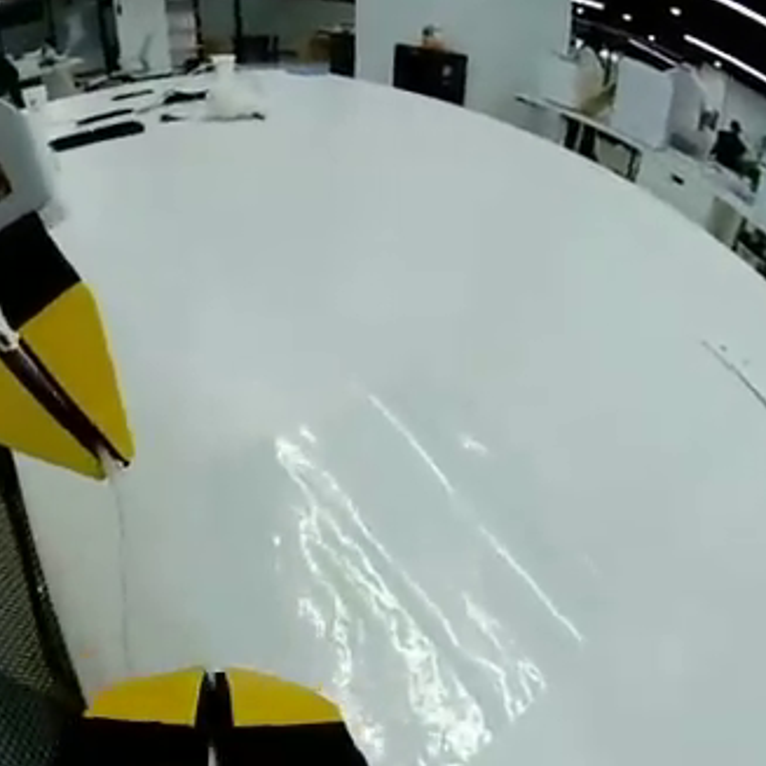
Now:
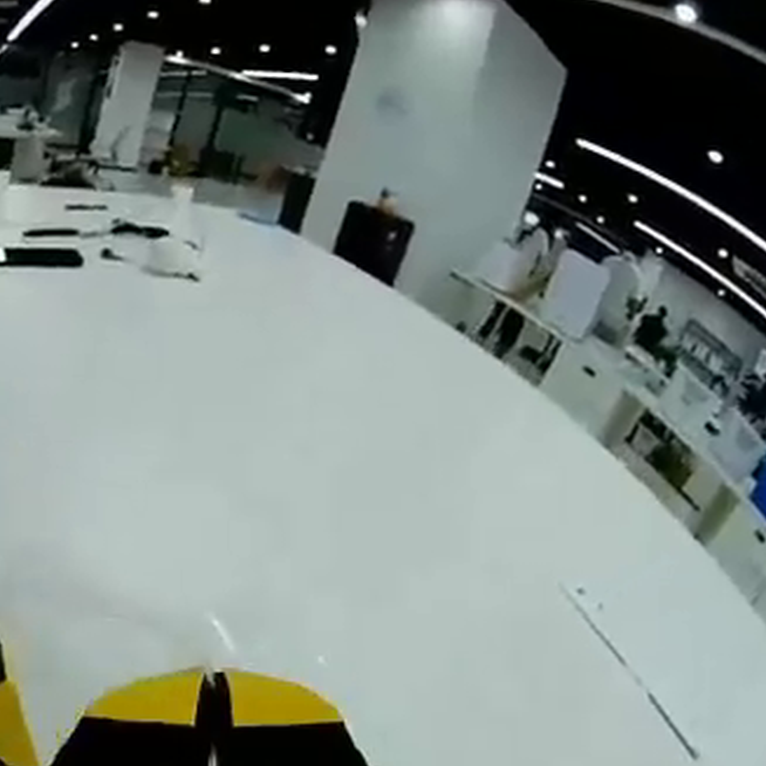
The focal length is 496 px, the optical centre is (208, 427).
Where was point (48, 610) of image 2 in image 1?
[174, 381]
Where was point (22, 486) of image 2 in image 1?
[126, 287]
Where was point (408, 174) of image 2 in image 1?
[444, 9]
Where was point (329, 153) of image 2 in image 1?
[358, 6]
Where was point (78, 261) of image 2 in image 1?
[139, 128]
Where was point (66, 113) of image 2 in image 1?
[84, 43]
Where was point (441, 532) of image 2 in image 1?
[572, 284]
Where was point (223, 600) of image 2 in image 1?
[366, 345]
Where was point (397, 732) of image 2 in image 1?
[586, 466]
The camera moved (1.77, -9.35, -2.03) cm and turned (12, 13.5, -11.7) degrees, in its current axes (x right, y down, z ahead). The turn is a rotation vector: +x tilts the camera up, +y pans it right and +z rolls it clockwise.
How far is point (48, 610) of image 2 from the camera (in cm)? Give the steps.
Match in image 1: (174, 381)
Lens distortion: too large to triangulate
Depth by eye ≈ 28.4 cm
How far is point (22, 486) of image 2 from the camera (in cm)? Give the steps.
Match in image 1: (126, 287)
Lens distortion: too large to triangulate
Depth by eye ≈ 36.4 cm
